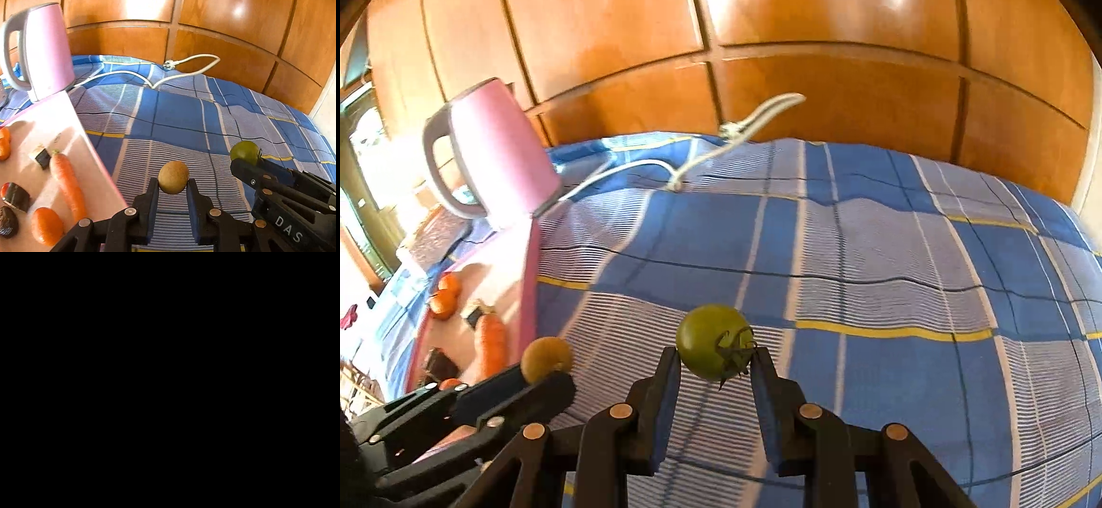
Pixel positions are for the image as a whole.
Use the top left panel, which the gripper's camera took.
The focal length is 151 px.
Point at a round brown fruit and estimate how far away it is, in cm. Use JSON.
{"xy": [173, 177], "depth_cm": 11.1}
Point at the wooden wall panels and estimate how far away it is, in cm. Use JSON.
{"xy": [222, 21], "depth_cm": 32.3}
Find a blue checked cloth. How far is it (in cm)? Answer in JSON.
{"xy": [185, 119], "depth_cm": 28.6}
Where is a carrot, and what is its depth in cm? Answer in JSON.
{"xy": [67, 183], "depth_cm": 12.9}
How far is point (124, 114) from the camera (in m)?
0.258
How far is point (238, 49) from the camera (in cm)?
38.8
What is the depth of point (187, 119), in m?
0.286
